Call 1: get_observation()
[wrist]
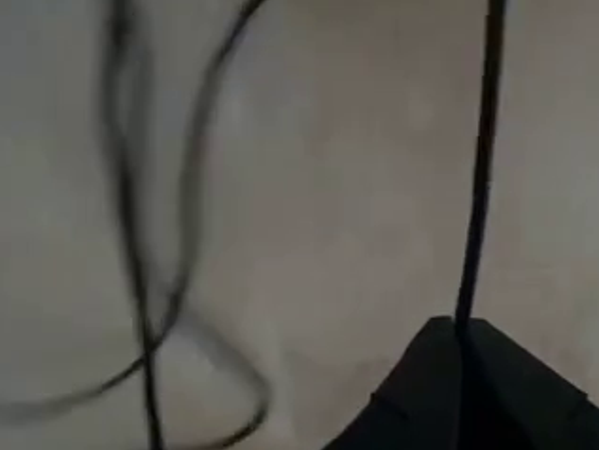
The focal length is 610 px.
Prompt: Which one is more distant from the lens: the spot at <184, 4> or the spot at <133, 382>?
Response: The spot at <133, 382> is farther.

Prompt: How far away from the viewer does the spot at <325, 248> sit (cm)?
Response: About 16.6 cm from the camera.

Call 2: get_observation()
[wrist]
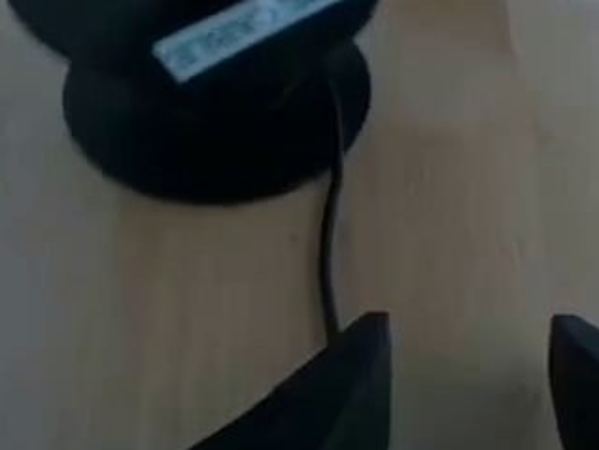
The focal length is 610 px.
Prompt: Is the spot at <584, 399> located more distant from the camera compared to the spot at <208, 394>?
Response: No

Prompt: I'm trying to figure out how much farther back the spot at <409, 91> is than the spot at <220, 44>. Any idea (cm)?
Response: Roughly 3.5 cm.

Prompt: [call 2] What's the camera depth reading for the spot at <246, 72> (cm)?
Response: The depth is 10.4 cm.

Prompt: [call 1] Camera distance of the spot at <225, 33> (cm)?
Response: Depth: 13.2 cm.

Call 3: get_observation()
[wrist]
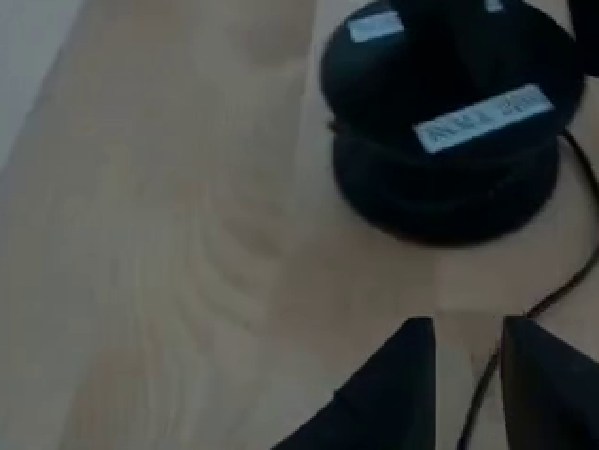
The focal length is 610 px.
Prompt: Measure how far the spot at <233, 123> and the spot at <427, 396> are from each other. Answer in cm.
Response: Just about 14.1 cm.

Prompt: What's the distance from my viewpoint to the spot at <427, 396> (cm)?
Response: The camera is 7.4 cm from the spot at <427, 396>.

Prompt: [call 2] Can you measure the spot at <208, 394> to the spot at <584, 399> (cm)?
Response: I get 5.9 cm.

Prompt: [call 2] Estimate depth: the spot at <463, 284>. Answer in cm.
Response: Looks like 11.4 cm.

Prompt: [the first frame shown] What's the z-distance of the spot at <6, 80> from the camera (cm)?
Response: Approximately 14.2 cm.

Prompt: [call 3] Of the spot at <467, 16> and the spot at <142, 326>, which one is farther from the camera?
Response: I think the spot at <142, 326>.

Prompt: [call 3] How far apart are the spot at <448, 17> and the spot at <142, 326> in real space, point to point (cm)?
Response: 10.6 cm

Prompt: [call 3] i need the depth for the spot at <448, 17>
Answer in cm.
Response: Estimated at 13.6 cm.

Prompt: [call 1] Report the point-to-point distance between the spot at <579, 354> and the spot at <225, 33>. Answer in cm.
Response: Just about 14.4 cm.

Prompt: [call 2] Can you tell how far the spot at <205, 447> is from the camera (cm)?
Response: That's 6.4 cm.

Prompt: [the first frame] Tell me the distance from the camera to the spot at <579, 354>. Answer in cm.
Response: Somewhere near 18.7 cm.

